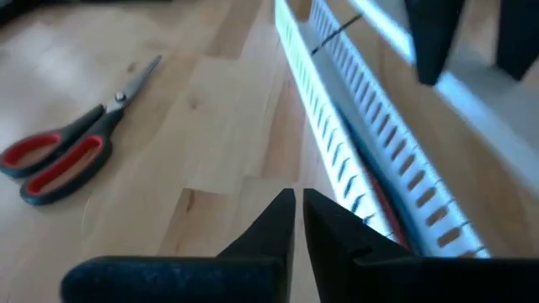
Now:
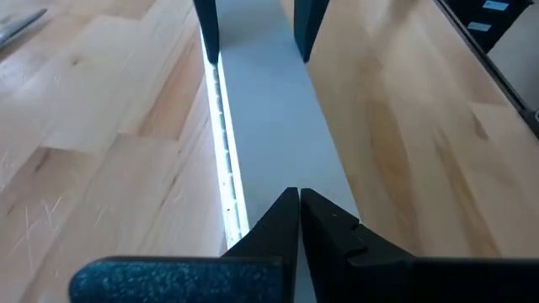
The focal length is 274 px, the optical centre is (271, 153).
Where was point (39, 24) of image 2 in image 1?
[157, 69]
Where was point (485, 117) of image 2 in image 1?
out of view
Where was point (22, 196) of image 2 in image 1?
[183, 235]
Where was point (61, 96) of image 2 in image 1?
[190, 139]
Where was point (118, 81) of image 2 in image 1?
[233, 122]
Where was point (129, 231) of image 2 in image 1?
hidden
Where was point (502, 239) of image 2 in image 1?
out of view
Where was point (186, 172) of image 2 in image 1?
hidden
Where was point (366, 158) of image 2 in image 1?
[478, 198]
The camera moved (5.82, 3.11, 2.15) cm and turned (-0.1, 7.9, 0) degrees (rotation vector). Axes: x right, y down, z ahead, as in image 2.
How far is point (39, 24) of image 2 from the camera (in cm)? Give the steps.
Match in image 1: (157, 69)
Lens distortion: small
Corrected for the turn = (157, 69) rotated by (0.1, -7.9, 0) degrees = (110, 62)
Disparity in x = 110 - 39 = 71 px
Pixels from centre = 110 - 271 = -161 px
Depth = (focal length * move right - pixels from centre * move ahead) / disparity = (274 * 5.82 - (-161) * 2.15) / 71 = (1594.68 - (-346.15)) / 71 = 1940.83 / 71 = 27.3 cm
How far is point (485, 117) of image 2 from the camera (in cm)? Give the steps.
Match in image 1: out of view, so can't triangulate
Depth by eye ≈ 26.5 cm
